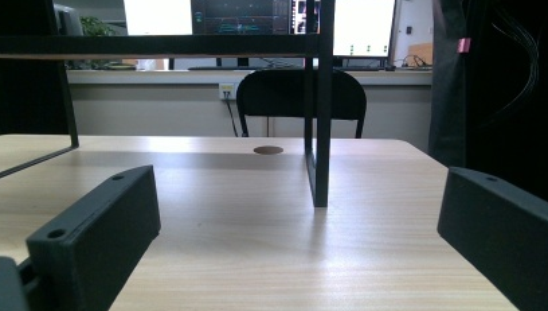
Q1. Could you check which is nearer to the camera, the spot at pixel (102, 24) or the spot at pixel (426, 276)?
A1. The spot at pixel (426, 276)

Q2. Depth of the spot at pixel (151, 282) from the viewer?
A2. 15.5 centimeters

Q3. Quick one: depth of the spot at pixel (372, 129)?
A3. 150.7 centimeters

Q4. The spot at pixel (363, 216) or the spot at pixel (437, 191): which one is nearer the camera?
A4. The spot at pixel (363, 216)

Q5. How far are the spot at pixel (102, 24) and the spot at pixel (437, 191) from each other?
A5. 488.2 centimeters

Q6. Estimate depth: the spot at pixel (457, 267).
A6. 16.8 centimeters

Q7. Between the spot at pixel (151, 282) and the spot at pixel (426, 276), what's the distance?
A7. 14.9 centimeters

